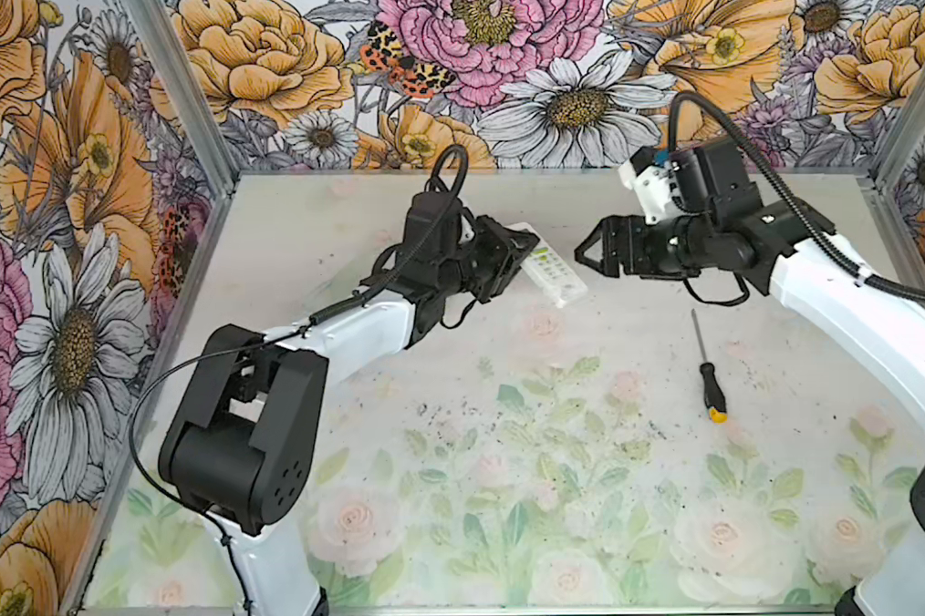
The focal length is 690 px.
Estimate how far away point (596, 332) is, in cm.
104.2
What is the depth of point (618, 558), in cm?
83.1
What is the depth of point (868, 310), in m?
0.528
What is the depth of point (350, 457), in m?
0.908
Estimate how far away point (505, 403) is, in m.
0.963
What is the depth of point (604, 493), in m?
0.883
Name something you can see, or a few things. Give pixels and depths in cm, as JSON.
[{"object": "black yellow screwdriver", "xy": [715, 403], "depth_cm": 94.0}]
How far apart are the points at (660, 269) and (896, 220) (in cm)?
71.9
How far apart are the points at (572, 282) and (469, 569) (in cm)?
36.7
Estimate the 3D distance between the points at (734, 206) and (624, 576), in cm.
47.0
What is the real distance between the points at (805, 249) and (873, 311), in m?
0.075
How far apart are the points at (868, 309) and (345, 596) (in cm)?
65.6
